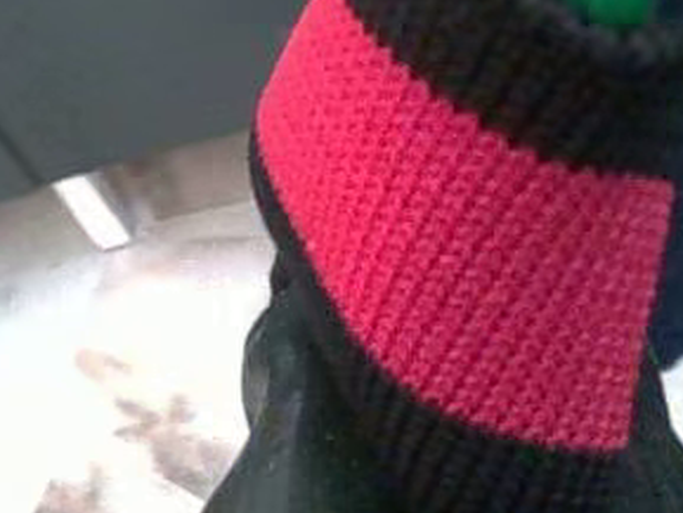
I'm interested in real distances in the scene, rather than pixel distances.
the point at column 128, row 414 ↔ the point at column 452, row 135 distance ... 36 inches.
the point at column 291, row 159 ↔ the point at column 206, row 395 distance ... 34 inches.
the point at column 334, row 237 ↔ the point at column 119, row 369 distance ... 36 inches.
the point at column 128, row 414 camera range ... 36 inches.
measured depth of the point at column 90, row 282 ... 40 inches.
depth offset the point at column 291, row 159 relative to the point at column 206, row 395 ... -33 inches.
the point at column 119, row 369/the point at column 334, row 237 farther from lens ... The point at column 119, row 369.
